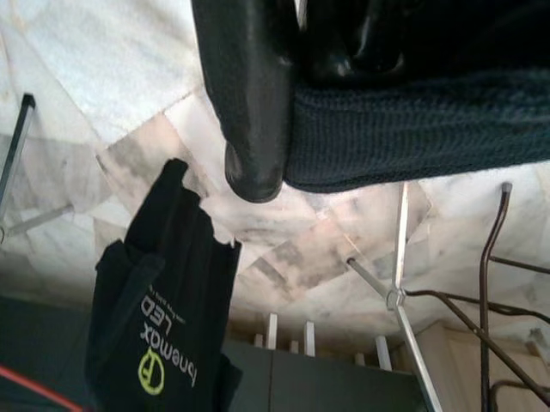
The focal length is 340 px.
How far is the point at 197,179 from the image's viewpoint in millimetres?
1028

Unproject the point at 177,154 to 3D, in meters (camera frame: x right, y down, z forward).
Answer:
(-0.273, -0.164, 0.964)

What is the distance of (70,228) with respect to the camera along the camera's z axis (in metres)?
1.214

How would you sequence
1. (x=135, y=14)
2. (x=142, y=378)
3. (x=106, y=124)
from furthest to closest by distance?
(x=106, y=124), (x=135, y=14), (x=142, y=378)

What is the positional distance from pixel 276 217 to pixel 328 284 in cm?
43.9

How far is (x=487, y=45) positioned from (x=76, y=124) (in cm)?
103.1

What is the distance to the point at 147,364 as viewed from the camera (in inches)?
22.85

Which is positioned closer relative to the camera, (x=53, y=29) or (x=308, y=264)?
(x=53, y=29)

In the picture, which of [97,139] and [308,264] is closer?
[97,139]

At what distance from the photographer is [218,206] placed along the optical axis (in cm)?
110.5

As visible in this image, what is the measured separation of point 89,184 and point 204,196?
0.356 metres

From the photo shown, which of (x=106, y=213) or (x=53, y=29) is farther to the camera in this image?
(x=106, y=213)

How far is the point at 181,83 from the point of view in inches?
32.36

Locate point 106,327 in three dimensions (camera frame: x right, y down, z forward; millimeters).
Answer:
(-256, 177, 521)

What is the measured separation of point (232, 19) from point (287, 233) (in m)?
1.111

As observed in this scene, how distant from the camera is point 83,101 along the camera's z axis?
0.866 metres

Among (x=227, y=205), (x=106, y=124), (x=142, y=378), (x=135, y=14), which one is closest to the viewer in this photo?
(x=142, y=378)

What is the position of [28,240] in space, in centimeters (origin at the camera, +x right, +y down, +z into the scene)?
(-91.9, 10.7, 127.2)

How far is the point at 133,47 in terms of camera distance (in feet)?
2.529

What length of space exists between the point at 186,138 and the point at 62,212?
518 millimetres

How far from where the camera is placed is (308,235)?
1.188 m

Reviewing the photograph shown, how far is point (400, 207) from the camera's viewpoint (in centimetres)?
95.3

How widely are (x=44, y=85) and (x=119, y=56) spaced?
0.223 metres
